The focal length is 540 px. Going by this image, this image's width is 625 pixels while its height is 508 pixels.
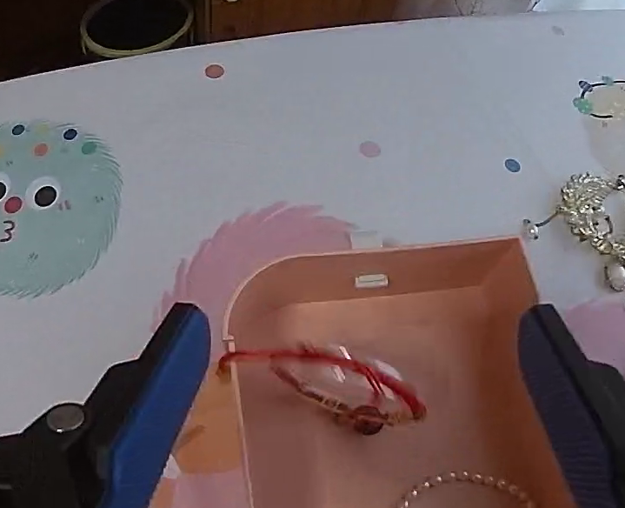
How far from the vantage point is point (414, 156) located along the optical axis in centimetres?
31.1

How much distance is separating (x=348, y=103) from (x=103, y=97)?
0.515ft

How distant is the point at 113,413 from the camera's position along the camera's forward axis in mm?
81

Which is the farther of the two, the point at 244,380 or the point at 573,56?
the point at 573,56

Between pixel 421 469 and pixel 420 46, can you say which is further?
pixel 420 46

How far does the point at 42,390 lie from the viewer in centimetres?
22.0

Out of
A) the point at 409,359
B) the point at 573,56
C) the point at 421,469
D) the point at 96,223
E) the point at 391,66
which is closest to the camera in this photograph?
the point at 421,469

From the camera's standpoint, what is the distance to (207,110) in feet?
1.02

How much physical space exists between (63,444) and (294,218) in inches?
8.48

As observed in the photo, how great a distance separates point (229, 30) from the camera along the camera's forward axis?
0.82 metres

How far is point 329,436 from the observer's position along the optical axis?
0.738 ft

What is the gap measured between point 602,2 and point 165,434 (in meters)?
0.63

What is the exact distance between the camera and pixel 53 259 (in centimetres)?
25.3

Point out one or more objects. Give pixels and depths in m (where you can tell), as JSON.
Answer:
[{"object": "pink tray", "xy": [467, 276], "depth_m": 0.249}, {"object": "red bracelet", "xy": [344, 382]}]

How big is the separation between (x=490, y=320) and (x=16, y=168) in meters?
0.27

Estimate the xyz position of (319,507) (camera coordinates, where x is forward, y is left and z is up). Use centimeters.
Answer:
(20.9, -0.1, -10.8)

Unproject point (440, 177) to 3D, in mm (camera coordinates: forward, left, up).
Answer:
(304, -75, 44)

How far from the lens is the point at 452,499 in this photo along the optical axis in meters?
0.21
